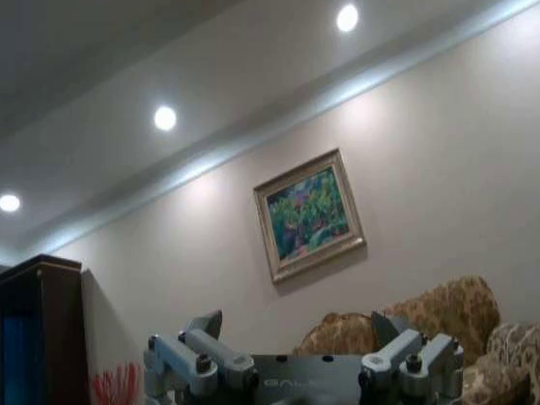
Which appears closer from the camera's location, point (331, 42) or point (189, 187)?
point (331, 42)

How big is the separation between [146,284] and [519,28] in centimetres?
360.6

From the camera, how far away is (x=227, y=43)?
226.8 cm

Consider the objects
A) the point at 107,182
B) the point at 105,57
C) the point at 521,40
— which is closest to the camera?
the point at 105,57

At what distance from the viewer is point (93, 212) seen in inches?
126.21

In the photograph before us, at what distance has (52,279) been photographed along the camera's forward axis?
2.769 meters

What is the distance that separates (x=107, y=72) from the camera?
7.077 feet

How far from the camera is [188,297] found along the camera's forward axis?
2.764m

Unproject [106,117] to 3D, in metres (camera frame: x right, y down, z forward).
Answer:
(-1.247, -0.486, 2.456)

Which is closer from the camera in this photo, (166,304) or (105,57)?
(105,57)

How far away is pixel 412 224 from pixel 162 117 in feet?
6.942

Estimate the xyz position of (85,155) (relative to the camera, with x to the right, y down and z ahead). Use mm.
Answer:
(-1551, -297, 2697)

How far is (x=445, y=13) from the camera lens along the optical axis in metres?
2.657

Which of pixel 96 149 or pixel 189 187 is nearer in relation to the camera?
pixel 96 149

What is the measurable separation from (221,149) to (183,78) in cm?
70.8

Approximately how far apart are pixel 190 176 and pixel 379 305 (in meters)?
1.889

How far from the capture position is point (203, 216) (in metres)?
2.900

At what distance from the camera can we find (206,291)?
8.970 feet

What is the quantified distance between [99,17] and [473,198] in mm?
2752

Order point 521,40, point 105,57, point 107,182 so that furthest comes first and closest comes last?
point 107,182 > point 521,40 > point 105,57

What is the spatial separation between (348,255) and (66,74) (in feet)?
7.366

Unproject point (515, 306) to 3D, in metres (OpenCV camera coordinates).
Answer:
(1.728, 0.551, 2.119)

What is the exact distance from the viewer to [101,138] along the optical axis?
2610 millimetres
